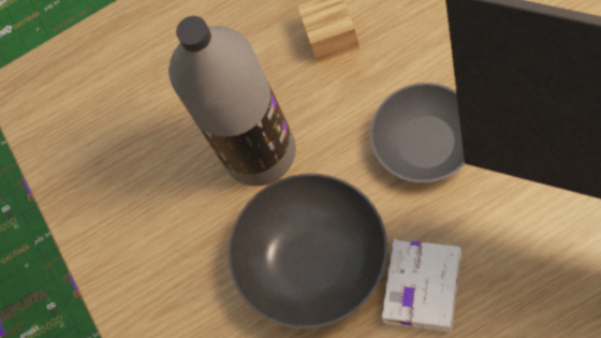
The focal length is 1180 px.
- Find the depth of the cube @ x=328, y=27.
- 1.35 m
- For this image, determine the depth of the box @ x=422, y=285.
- 1.25 m
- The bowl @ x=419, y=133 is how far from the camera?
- 1.34 m
